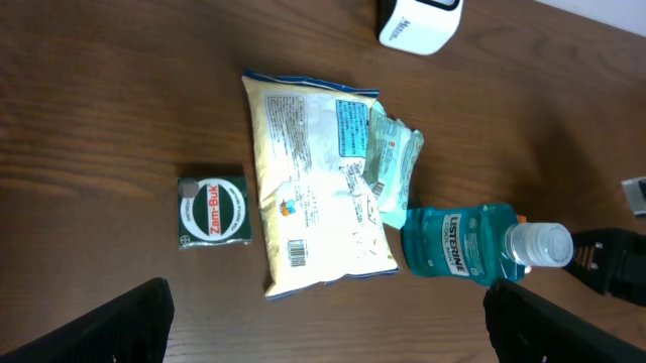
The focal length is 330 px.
> Which side of the image would the square green Zam-Buk tin at <212, 197> move toward on its way to the teal mouthwash bottle, the left or the right?
Right
> Taking the teal mouthwash bottle as the fixed target, in which direction, right or left, must the cream plastic snack bag at <319, 212> travel within the frame?
Right
> Should a helper move the soft teal wipes pack left or right, as seen here, to put it in line with the gripper?
Left
> Direction in the image for moving the soft teal wipes pack to the cream plastic snack bag at <319, 212>? Answer up or down.
Down
> Picture the gripper moving 0.08m forward the way it points: would its fingertips end up short of the square green Zam-Buk tin at <212, 197>?
Yes
> Does moving the gripper forward 0.3m result in the fingertips stopping short of the cream plastic snack bag at <319, 212>?
No
> Which vertical direction in the image is the soft teal wipes pack from the square green Zam-Buk tin at <212, 197>? Answer up or down.
Up
> If the gripper moves 0.3m straight forward, do its fingertips overshoot the position level with the teal mouthwash bottle?
Yes
